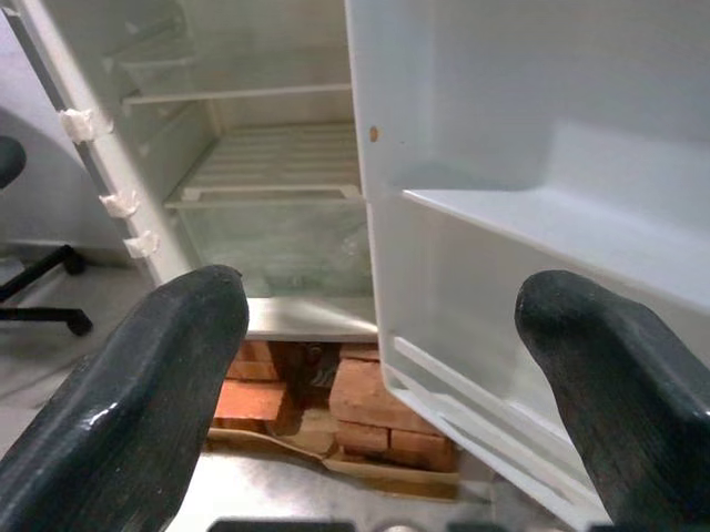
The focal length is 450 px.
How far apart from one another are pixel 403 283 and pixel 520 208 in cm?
17.0

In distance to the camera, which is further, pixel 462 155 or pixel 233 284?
pixel 462 155

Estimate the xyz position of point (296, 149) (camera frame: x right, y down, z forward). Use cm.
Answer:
(-10.9, -20.9, 80.8)

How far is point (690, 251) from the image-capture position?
1.041ft

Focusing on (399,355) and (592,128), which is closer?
(592,128)

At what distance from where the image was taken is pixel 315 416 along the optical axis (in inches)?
36.48

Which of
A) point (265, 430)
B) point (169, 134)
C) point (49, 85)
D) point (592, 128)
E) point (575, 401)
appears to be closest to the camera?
point (575, 401)

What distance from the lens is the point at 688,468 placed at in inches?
2.32

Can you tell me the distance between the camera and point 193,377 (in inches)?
2.91

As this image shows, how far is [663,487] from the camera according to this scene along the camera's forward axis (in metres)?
0.062

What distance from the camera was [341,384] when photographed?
780mm

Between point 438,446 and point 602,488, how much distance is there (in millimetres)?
743

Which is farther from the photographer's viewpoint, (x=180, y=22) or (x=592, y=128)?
(x=180, y=22)

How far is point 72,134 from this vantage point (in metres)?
0.581

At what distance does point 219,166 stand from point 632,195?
64.8cm

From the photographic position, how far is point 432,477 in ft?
2.562

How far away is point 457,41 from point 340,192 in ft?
1.234

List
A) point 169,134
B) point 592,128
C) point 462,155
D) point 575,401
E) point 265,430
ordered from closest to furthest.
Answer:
1. point 575,401
2. point 592,128
3. point 462,155
4. point 169,134
5. point 265,430

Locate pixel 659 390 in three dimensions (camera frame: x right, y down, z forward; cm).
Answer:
(4.2, 1.8, 6.2)

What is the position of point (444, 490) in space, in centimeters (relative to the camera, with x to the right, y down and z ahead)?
(15.6, 40.5, 79.9)

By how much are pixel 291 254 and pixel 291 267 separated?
0.033 metres

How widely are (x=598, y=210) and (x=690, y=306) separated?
103 mm

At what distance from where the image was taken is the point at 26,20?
504mm
